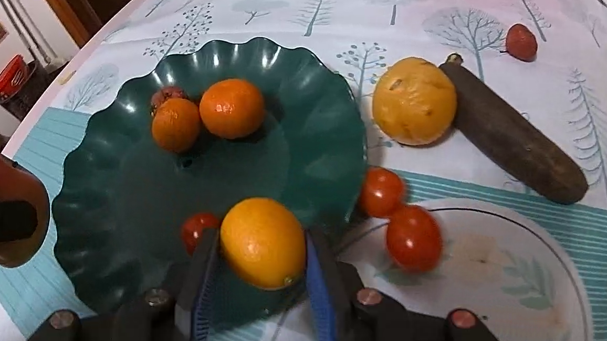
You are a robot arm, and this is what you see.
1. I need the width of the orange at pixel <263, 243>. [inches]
About 1.2 inches across.
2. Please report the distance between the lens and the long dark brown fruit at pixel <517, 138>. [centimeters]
Approximately 14.5 centimeters.
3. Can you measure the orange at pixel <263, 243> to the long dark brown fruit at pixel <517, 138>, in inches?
The distance is about 6.3 inches.
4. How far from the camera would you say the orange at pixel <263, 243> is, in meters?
It's roughly 0.106 meters from the lens.
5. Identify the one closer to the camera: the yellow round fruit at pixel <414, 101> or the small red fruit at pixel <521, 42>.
the yellow round fruit
